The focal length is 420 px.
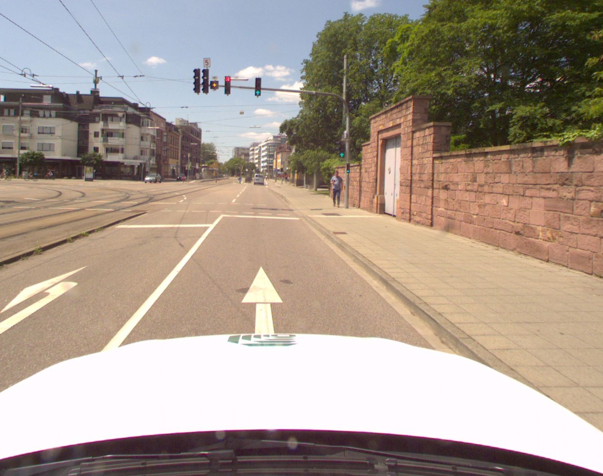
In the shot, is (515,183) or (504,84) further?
(504,84)

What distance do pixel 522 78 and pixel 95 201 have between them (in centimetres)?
2044

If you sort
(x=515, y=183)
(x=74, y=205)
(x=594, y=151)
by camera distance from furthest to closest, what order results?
(x=74, y=205) > (x=515, y=183) > (x=594, y=151)

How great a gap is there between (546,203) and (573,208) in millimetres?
583

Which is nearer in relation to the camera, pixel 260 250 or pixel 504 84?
pixel 260 250

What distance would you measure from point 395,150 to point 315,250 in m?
8.17

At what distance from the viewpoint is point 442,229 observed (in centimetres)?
1101

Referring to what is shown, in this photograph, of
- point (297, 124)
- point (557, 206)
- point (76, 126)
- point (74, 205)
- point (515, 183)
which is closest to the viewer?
point (557, 206)

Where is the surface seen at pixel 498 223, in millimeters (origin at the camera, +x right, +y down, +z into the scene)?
(3788, -329, 8754)

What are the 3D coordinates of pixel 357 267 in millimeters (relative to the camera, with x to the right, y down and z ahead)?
(852, 446, 7170)

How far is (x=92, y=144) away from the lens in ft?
230

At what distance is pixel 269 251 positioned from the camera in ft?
27.0

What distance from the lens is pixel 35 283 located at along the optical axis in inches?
216

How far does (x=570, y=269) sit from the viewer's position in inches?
261

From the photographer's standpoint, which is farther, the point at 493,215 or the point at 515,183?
the point at 493,215

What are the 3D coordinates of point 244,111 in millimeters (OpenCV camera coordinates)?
(-6579, -13988, 44961)

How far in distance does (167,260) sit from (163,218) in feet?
21.9

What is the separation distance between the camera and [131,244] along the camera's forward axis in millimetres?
8565

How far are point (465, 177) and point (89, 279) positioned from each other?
8145 millimetres

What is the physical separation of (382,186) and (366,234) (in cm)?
713

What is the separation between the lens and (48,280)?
18.8 ft

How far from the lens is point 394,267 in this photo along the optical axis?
21.3 feet

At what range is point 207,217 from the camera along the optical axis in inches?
544
